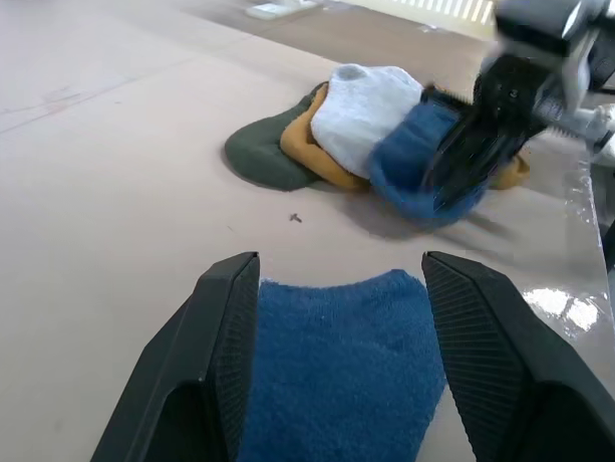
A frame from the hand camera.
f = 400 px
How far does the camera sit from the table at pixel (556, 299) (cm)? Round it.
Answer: 20 cm from the camera.
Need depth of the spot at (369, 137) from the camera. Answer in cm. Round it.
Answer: I'd estimate 26 cm.
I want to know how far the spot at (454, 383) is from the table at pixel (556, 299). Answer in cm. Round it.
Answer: It comes to 16 cm.
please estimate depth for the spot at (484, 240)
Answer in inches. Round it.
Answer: Around 9 in.
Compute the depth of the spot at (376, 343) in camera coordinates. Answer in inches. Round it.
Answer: Looks like 6 in.
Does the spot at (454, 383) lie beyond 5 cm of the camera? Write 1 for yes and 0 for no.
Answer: 1
